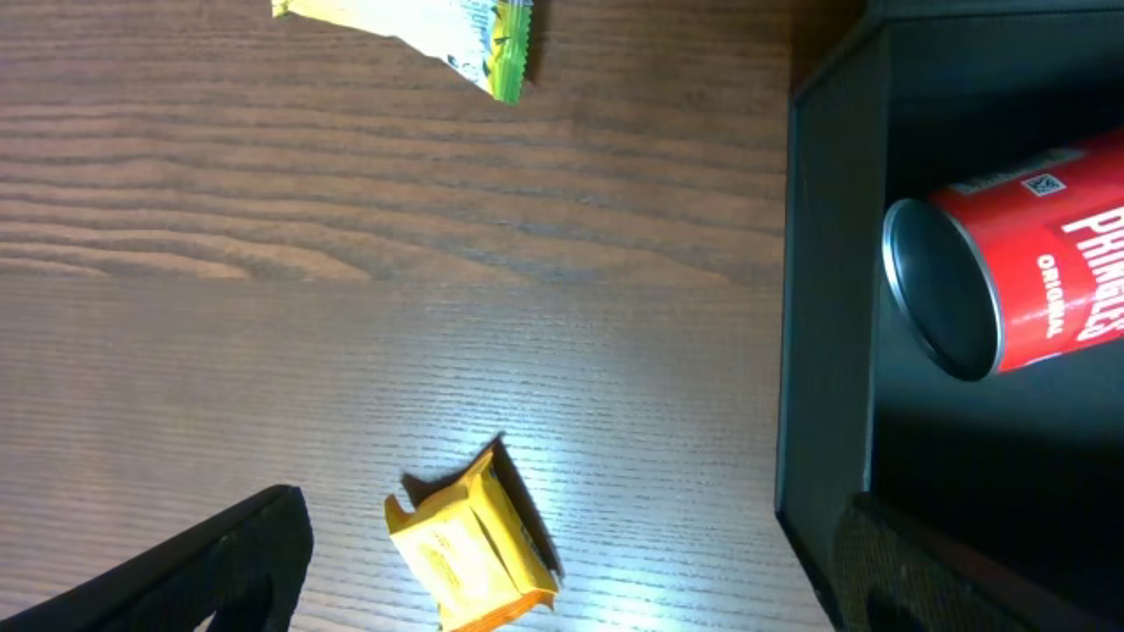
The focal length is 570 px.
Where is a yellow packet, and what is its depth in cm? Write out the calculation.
Pixel: (462, 538)
Opposite edges: (418, 577), (524, 526)
Apparent size = √((524 − 418)² + (577 − 526)²) = 118 px
Physical size ≈ 5.0 cm
Distance = focal length × physical size / apparent size = 570 × 5.0 / 118 = 24.2 cm
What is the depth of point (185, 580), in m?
0.07
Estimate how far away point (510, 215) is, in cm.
25.1
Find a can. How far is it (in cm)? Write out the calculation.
Pixel: (1005, 248)
Opposite edges: (996, 173), (1051, 357)
Apparent size = √((1051 − 996)² + (357 − 173)²) = 192 px
Physical size ≈ 6.1 cm
Distance = focal length × physical size / apparent size = 570 × 6.1 / 192 = 18.1 cm
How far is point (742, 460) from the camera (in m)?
0.25
